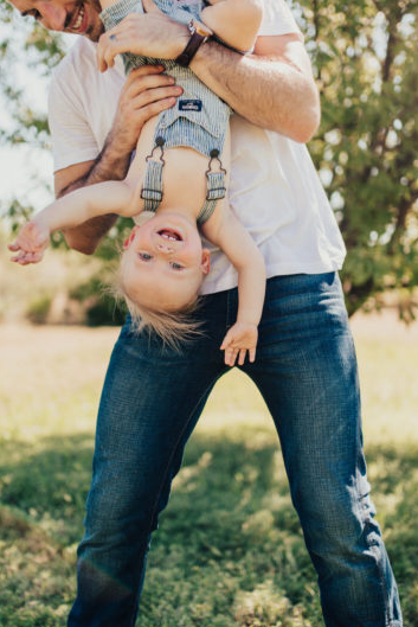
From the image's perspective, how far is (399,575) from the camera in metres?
2.93

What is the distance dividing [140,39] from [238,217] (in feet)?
1.73

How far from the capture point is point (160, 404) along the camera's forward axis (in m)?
1.83

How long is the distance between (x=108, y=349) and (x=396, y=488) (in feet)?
32.1

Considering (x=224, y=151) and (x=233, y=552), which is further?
(x=233, y=552)

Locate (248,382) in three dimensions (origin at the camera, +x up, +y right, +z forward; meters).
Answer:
(-0.92, 0.53, 8.85)

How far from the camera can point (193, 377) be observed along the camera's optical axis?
73.2 inches

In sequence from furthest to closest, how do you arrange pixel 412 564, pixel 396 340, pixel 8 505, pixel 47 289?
1. pixel 47 289
2. pixel 396 340
3. pixel 8 505
4. pixel 412 564

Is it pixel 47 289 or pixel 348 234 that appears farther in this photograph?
pixel 47 289

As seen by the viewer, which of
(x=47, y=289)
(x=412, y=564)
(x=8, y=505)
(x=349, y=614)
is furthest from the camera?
(x=47, y=289)

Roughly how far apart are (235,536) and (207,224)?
213 centimetres

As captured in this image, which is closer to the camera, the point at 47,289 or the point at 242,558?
the point at 242,558

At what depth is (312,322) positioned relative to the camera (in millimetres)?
1740

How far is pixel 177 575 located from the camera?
296cm

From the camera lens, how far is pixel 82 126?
215 cm

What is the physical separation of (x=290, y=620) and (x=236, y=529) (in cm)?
93

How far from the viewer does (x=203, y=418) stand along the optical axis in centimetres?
659

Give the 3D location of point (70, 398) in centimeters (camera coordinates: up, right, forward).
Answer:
(-97, -157, 741)

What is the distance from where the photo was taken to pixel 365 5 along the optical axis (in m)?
3.34

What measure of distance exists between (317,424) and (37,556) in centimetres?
200

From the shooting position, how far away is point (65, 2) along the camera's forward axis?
191cm

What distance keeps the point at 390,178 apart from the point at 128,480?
2.52 metres

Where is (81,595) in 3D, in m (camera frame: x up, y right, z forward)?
(-0.83, -0.38, 1.93)
